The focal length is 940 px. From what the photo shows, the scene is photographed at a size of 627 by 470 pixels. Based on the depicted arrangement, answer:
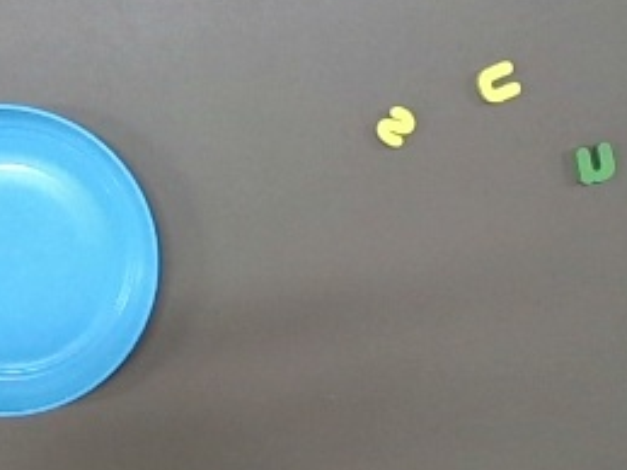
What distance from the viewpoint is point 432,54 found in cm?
61.4

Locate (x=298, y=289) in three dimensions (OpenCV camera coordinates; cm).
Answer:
(-1.1, 3.5, 62.4)

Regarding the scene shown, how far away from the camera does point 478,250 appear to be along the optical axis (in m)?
0.64

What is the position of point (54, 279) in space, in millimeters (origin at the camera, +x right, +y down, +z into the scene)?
(-167, 29, 593)

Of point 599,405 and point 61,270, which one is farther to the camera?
point 599,405

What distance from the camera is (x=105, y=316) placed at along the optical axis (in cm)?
59.8

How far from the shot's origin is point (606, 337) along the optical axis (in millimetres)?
656

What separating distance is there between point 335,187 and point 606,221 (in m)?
0.18

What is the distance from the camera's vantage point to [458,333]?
2.107ft

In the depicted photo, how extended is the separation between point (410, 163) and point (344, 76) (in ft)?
0.23

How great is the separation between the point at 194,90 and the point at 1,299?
0.18 meters

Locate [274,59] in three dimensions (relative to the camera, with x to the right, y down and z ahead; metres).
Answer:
(-0.026, -0.113, 0.601)

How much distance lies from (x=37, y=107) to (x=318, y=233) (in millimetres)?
200

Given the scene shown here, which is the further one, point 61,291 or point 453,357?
point 453,357

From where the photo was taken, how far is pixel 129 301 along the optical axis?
59.5 cm

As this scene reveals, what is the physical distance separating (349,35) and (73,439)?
32.2cm

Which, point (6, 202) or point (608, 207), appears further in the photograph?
point (608, 207)

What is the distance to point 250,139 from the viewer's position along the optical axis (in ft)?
1.99

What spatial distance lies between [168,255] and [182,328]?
0.05 meters

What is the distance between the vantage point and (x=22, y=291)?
0.59m

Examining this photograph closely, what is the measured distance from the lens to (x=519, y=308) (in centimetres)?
64.5
